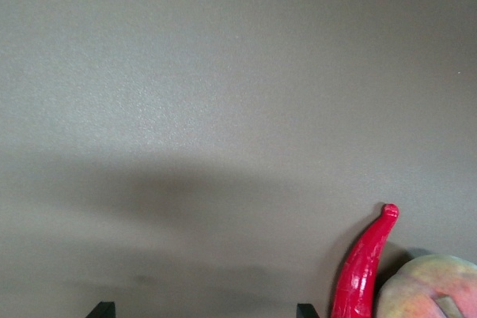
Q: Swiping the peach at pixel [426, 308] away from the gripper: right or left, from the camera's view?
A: Right
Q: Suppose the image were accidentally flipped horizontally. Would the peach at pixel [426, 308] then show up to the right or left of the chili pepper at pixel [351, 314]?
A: Left
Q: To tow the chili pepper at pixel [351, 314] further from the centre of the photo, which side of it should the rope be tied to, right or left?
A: Right
